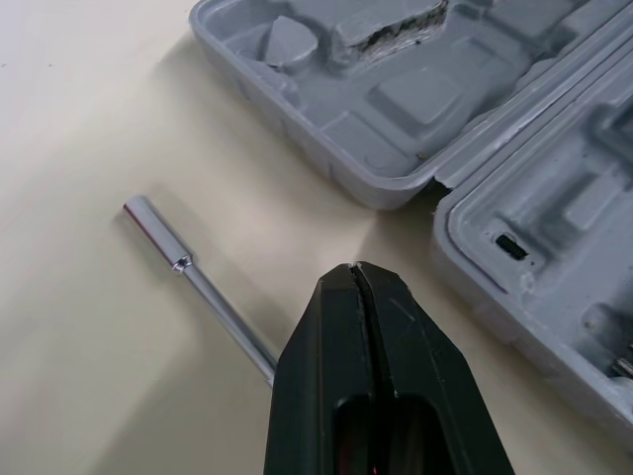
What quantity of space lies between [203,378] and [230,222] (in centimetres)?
5.3

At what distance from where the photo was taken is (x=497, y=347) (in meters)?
0.12

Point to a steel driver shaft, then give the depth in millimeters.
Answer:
(184, 262), 124 millimeters

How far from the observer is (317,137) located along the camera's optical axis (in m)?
0.13

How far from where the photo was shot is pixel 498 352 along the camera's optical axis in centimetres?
11.7

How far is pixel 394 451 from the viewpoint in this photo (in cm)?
6.1

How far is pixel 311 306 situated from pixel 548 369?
0.07 metres

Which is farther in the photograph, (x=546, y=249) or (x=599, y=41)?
(x=599, y=41)

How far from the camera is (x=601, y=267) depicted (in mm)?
121

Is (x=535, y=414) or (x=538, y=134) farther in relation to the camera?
(x=538, y=134)

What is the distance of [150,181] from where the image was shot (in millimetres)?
150

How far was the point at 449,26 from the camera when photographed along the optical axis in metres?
0.18

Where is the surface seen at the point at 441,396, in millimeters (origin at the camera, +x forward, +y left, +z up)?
(58, -18, -23)

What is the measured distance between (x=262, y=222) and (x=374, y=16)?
0.328 ft

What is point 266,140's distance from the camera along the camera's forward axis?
0.520ft

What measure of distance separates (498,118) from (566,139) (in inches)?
1.06

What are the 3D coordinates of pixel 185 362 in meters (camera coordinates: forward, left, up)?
(0.118, 0.041, -0.037)

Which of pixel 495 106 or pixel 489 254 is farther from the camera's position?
pixel 495 106
